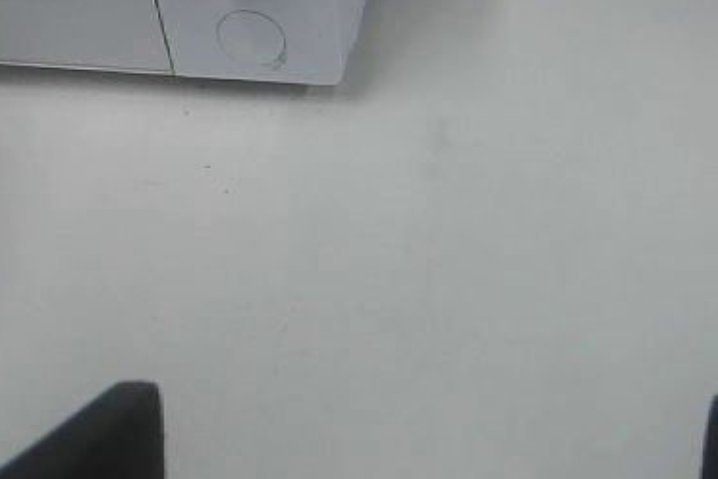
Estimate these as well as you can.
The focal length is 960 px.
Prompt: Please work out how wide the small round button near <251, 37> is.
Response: 34 millimeters

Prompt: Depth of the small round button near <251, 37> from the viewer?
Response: 494 millimeters

